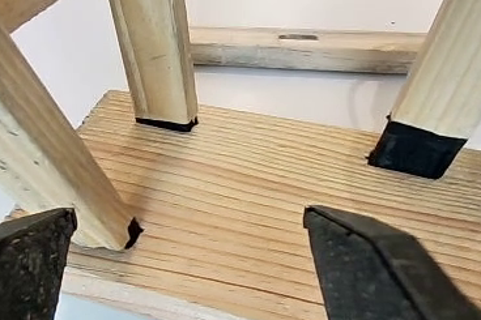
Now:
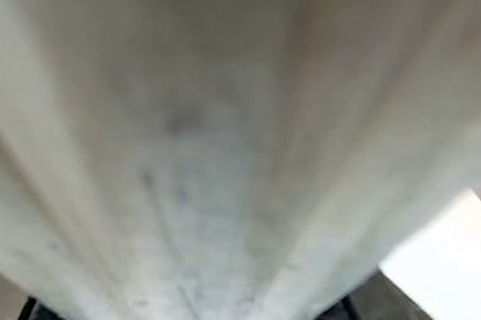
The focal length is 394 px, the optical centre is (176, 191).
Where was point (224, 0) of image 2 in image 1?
out of view
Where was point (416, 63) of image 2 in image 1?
out of view
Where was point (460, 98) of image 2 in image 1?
out of view
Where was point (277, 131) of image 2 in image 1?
out of view
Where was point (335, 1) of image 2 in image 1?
out of view
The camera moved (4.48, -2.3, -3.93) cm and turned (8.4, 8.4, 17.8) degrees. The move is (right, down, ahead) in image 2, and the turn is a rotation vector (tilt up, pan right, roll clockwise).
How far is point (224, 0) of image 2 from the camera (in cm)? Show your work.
In image 1: out of view, so can't triangulate
Estimated depth ≈ 3.2 cm
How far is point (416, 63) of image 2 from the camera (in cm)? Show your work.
In image 1: out of view, so can't triangulate
Estimated depth ≈ 3.7 cm
